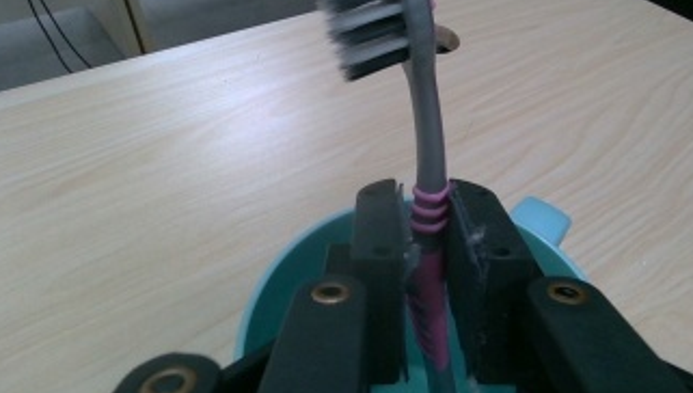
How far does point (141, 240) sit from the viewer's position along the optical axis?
9.59 inches

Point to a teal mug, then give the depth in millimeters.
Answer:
(277,290), 98 millimeters

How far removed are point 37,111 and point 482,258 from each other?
0.325 metres

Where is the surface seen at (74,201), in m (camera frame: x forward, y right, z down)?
(0.259, -0.144, 0.003)

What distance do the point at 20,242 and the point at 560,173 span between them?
0.979 feet

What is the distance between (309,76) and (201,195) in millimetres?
129

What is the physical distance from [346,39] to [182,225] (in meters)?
0.196

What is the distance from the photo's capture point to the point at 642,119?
1.053 feet

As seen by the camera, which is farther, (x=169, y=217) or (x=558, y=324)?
(x=169, y=217)

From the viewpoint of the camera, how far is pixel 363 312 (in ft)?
0.224

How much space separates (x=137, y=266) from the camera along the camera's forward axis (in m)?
0.233

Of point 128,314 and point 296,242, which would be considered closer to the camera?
point 296,242

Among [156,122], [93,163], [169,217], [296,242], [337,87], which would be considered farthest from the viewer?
[337,87]

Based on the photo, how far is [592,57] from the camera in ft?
1.232

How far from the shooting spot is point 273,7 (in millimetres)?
1733

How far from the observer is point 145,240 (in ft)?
0.799

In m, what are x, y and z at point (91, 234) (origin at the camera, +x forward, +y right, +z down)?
(0.246, -0.128, 0.019)

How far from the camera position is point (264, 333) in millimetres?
94
